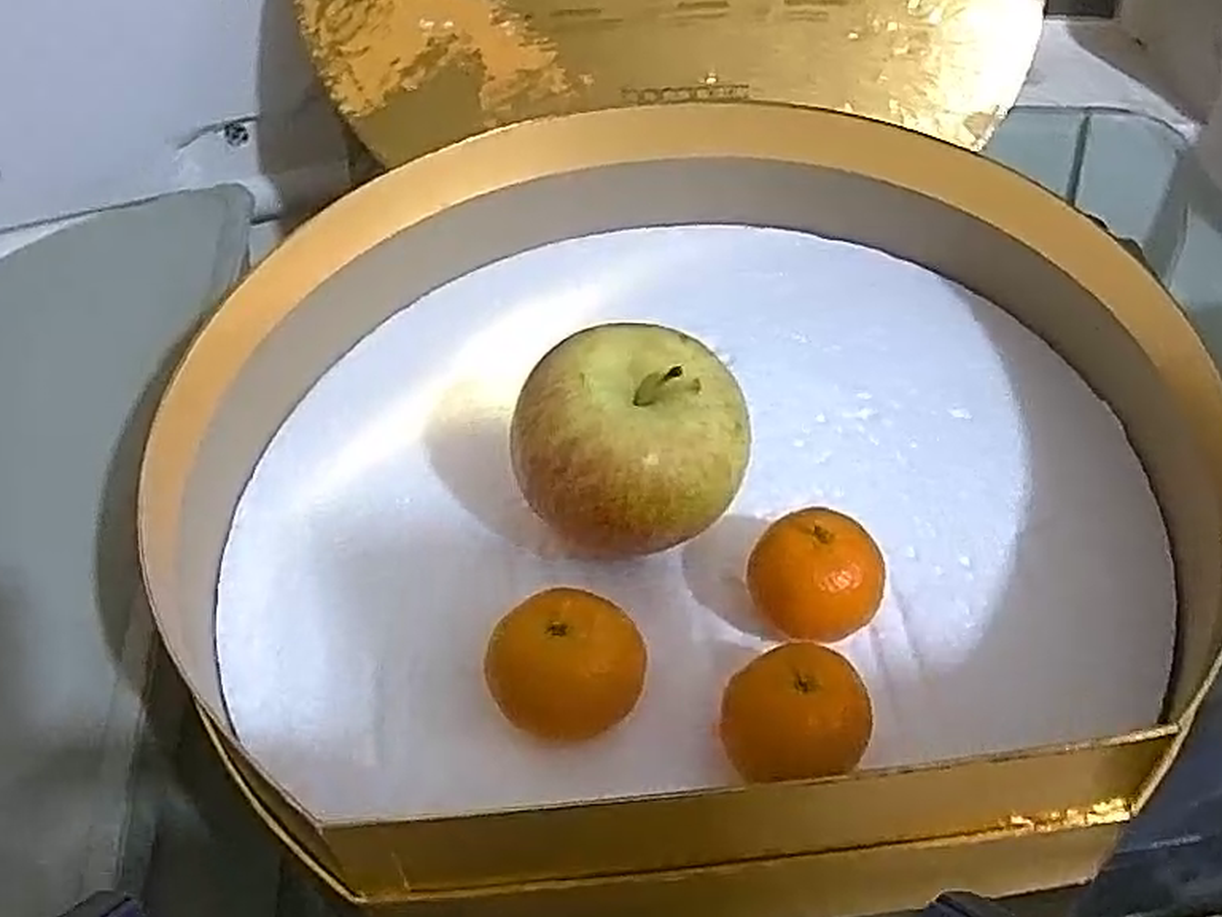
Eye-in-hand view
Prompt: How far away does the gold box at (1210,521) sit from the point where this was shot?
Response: Roughly 35.0 cm.

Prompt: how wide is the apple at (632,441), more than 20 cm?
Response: no

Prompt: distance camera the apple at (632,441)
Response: 36.0 cm from the camera.

